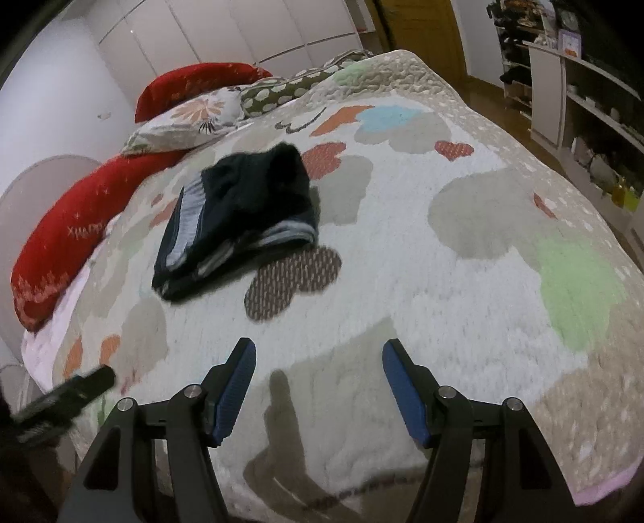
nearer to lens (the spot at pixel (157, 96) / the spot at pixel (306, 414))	The spot at pixel (306, 414).
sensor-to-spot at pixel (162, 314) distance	21.5 centimetres.
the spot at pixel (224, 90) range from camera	68.1 centimetres.
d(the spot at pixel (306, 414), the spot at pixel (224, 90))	101.5 centimetres.
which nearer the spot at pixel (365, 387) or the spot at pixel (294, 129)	The spot at pixel (365, 387).
